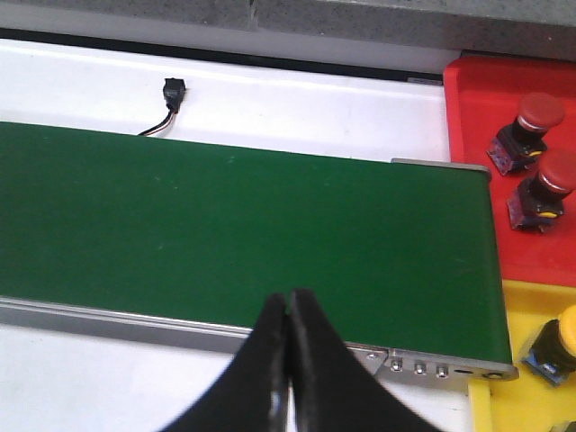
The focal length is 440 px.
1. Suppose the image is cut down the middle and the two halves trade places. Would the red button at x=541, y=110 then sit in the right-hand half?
no
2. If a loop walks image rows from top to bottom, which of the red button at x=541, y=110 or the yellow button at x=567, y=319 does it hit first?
the red button
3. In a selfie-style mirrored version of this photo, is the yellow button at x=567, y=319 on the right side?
no
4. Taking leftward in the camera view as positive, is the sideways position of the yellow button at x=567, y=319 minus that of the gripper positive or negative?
negative
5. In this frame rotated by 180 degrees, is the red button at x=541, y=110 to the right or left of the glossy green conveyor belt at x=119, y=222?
left
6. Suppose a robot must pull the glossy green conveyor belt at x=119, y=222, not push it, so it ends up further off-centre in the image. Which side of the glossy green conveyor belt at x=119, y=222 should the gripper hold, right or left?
left
